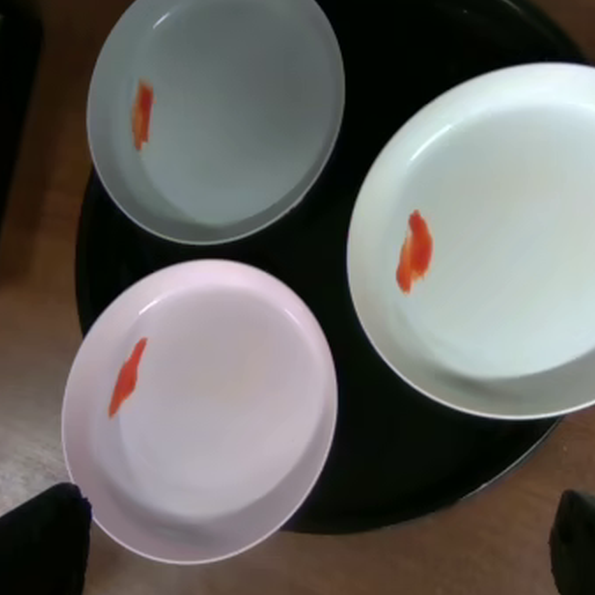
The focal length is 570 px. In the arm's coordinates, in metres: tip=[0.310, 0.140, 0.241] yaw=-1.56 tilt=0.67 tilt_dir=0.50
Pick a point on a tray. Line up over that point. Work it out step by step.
Tray: at (418, 455)
Where the gripper would land: (472, 427)
Gap right in the picture ≈ -0.032 m
Gap up in the picture ≈ -0.017 m
Picture right, in the arm's axes = (cos(yaw), sin(yaw)) = (cos(-1.56), sin(-1.56)) = (0.011, -1.000)
Picture up, in the arm's axes = (-sin(yaw), cos(yaw)) = (1.000, 0.011)
Move = gap right × picture right + gap up × picture up = -0.032 × (0.011, -1.000) + (-0.017) × (1.000, 0.011) = (-0.017, 0.032) m
Target = tip + move = (0.310, 0.140) + (-0.017, 0.032) = (0.293, 0.172) m
Length of the move = √((-0.017)² + 0.032²) = 0.036 m
Already lined up (within 0.02 m)? 0.036 ≥ 0.02, so no
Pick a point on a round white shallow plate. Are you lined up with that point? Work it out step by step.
Round white shallow plate: at (546, 168)
Where the gripper would land: (472, 427)
Gap right in the picture ≈ 0.047 m
Gap up in the picture ≈ 0.144 m
Picture right, in the arm's axes = (cos(yaw), sin(yaw)) = (cos(-1.56), sin(-1.56)) = (0.011, -1.000)
Picture up, in the arm's axes = (-sin(yaw), cos(yaw)) = (1.000, 0.011)
Move = gap right × picture right + gap up × picture up = 0.047 × (0.011, -1.000) + 0.144 × (1.000, 0.011) = (0.145, -0.045) m
Target = tip + move = (0.310, 0.140) + (0.145, -0.045) = (0.455, 0.095) m
Length of the move = √(0.145² + (-0.045)²) = 0.152 m
Lined up (within 0.02 m)? 0.152 ≥ 0.02, so no
